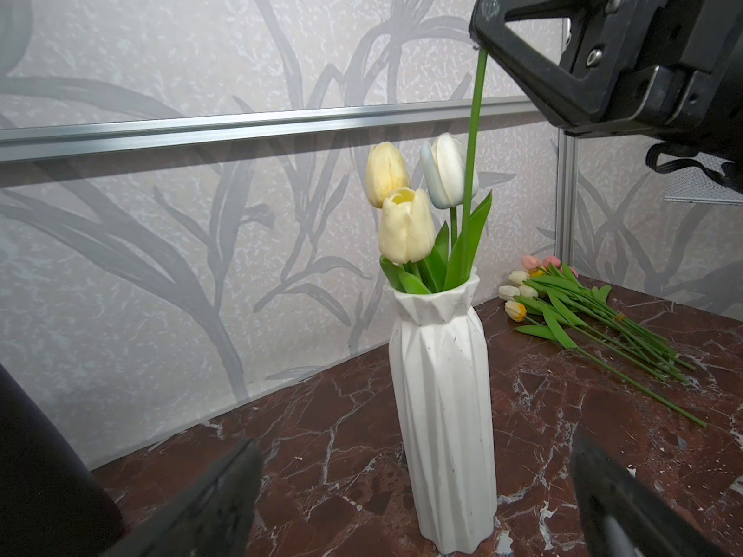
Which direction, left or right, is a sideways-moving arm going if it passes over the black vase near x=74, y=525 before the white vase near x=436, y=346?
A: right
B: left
A
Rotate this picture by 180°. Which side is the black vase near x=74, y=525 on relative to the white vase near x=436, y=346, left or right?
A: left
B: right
B
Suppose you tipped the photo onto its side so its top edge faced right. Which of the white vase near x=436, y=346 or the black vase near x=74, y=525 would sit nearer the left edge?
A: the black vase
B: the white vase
A
